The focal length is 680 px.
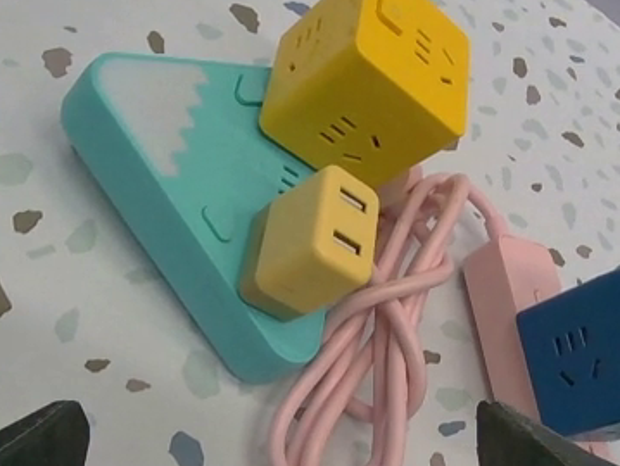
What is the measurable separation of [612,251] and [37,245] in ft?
1.10

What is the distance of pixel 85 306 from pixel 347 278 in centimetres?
10.4

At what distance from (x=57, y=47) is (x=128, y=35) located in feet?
0.12

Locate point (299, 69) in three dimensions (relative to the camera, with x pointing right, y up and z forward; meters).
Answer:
(-0.004, 0.063, 0.269)

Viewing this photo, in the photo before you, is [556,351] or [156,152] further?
[556,351]

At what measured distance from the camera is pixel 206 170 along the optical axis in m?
0.26

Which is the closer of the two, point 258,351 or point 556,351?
point 258,351

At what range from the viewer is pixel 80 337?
0.25 m

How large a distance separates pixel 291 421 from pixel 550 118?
0.30 meters

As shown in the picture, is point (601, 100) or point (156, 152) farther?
point (601, 100)

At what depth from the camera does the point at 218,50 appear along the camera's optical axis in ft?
1.14

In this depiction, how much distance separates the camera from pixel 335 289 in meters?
0.23

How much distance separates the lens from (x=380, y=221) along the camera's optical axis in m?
0.31

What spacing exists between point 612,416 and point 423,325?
0.10 meters

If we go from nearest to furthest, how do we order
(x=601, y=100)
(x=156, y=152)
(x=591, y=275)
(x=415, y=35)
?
(x=156, y=152) → (x=415, y=35) → (x=591, y=275) → (x=601, y=100)

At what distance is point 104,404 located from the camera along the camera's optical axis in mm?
238

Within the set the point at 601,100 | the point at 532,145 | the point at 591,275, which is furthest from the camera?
the point at 601,100

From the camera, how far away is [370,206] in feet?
0.77

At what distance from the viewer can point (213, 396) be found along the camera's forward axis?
0.26 metres

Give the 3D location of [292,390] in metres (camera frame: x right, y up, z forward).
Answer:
(-0.007, -0.061, 0.256)

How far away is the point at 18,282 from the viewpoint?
0.808ft

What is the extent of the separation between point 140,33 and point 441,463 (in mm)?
244

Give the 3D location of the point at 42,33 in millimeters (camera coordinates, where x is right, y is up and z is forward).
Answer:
(-117, 87, 305)
